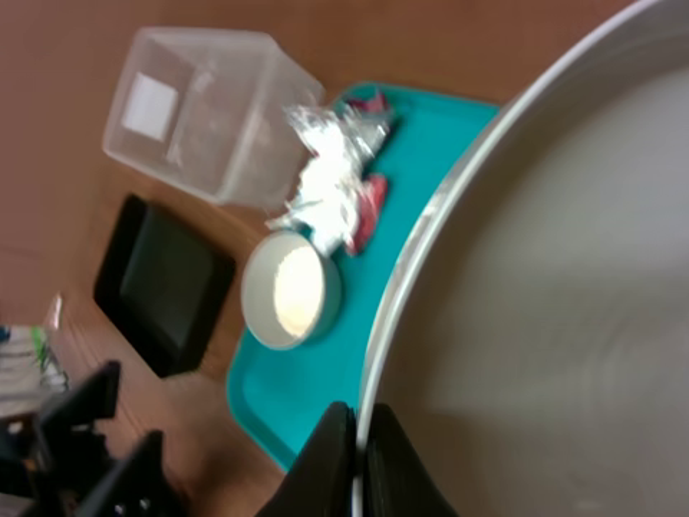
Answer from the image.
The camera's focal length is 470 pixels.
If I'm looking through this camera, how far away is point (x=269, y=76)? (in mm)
Roughly 474 mm from the viewpoint.
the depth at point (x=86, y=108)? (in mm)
Looks like 819 mm.
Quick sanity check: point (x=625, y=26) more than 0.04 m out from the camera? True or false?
True
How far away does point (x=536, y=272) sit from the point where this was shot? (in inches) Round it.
I'd estimate 5 in.
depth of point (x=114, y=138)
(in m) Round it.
It's 0.68 m away.
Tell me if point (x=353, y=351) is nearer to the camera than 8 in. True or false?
False
